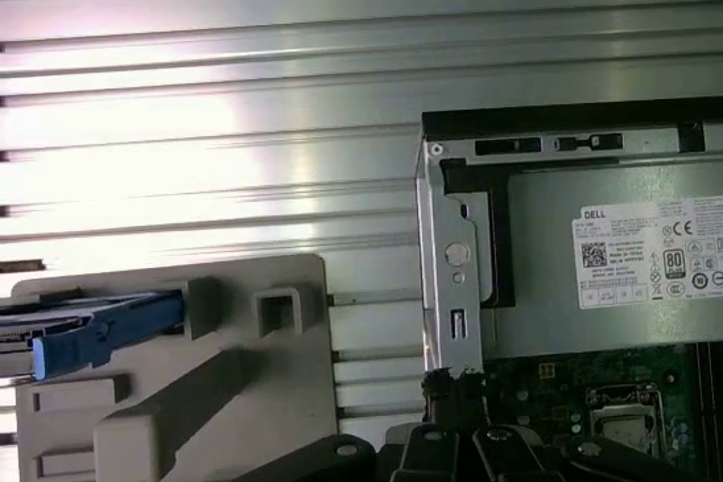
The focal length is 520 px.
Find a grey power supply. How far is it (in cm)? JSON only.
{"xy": [635, 260], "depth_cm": 21.8}
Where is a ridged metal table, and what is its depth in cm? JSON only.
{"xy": [264, 8], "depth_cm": 38.1}
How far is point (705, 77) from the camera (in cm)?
38.3
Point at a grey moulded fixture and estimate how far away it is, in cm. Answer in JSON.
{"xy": [236, 392], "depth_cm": 34.9}
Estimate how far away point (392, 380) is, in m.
0.367
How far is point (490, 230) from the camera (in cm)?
20.5
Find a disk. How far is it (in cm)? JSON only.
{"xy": [93, 324], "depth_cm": 23.3}
